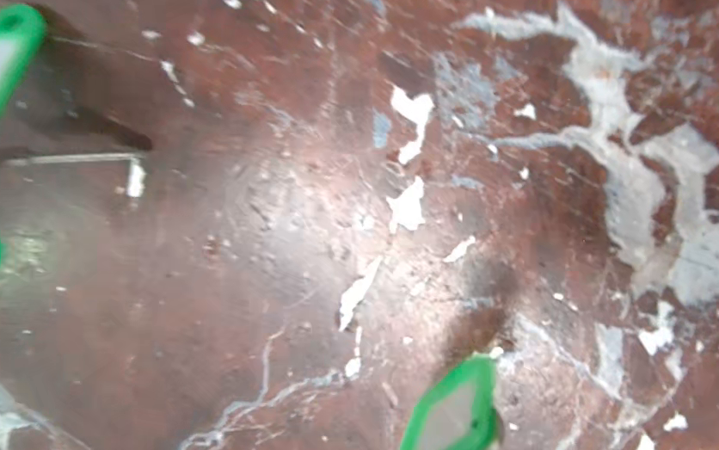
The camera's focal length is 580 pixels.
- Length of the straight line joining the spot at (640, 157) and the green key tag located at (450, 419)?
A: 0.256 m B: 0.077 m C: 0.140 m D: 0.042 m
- B
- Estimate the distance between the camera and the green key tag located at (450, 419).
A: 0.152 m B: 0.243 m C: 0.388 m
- A
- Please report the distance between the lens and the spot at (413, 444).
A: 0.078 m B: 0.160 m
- B
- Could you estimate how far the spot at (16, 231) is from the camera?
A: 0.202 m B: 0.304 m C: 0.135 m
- A
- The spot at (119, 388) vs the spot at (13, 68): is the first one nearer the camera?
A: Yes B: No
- B
